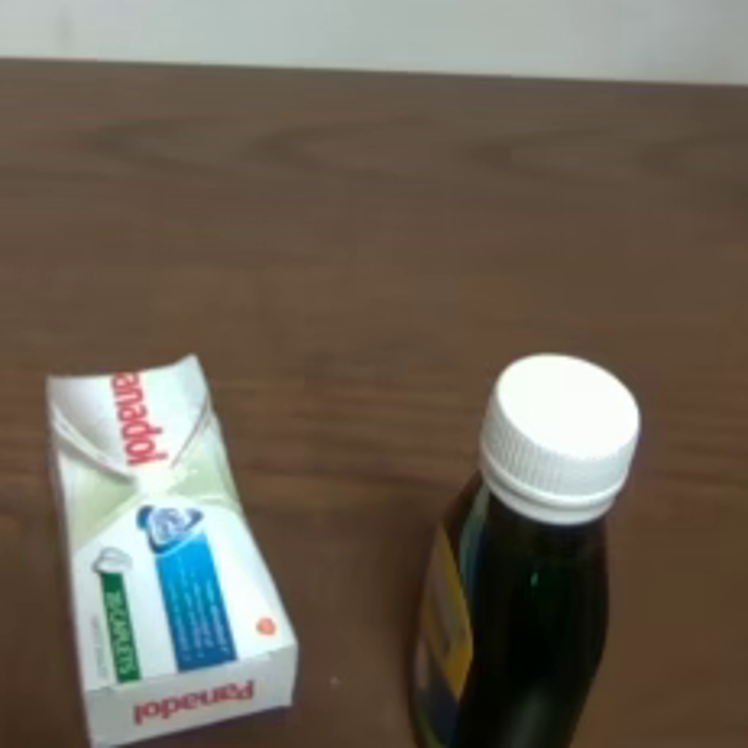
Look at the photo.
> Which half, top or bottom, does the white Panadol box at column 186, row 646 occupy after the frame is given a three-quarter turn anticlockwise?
top
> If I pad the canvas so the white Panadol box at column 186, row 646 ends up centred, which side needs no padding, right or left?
right
